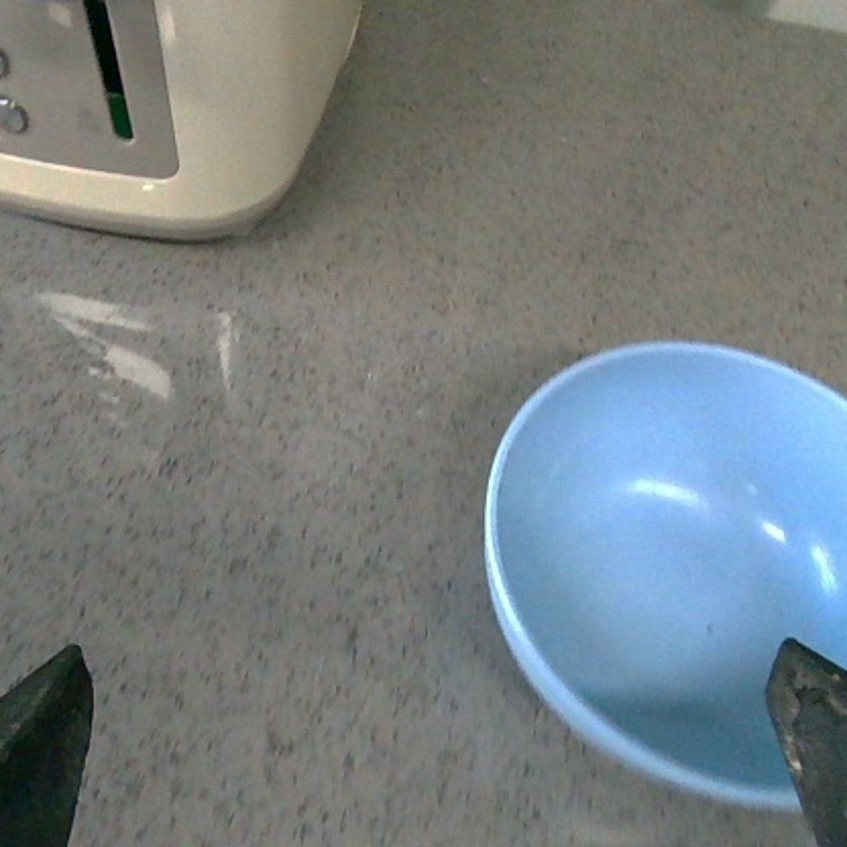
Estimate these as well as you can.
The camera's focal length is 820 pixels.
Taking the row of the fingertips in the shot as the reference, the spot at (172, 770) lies below it.
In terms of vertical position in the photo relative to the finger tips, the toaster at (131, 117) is further up.
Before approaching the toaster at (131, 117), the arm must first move 7.9 centimetres to the left and 4.6 centimetres up.
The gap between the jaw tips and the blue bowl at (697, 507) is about 19.8 centimetres.
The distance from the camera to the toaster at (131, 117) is 26.4 centimetres.
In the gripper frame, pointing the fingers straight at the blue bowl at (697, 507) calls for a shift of 10.7 centimetres to the right and 6.7 centimetres down.
